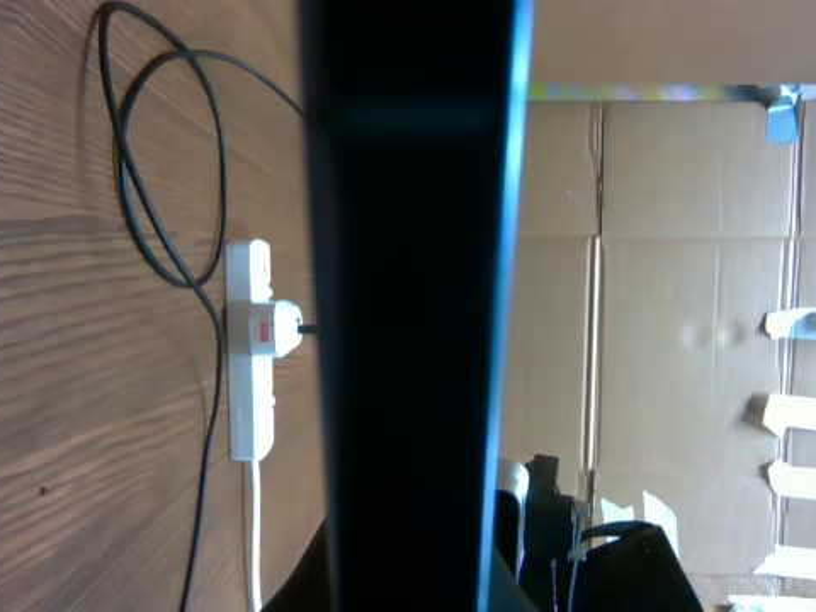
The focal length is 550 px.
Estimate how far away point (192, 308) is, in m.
0.435
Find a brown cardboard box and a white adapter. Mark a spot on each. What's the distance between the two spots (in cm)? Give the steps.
Brown cardboard box: at (719, 243), depth ≈ 86.7 cm
White adapter: at (262, 322), depth ≈ 48.3 cm
Offset in the image plane ≈ 62.6 cm
Depth offset = 86.7 − 48.3 = 38.4 cm
Total distance = √(offset in the image plane² + depth offset²) = √(62.6² + 38.4²) = 73.4 cm
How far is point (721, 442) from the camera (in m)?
0.895
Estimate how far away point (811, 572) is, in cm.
90.3
